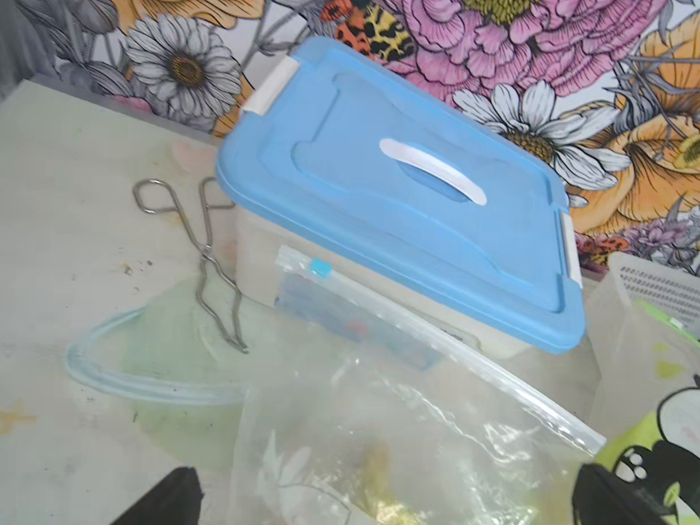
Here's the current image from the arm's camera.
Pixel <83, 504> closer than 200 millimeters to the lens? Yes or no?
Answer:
no
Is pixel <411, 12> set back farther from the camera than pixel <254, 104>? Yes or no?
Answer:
yes
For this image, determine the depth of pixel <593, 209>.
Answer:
606 millimeters
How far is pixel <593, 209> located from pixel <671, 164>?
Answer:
118 millimeters
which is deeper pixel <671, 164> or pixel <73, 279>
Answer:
pixel <671, 164>
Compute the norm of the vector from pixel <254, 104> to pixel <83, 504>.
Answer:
305 millimeters
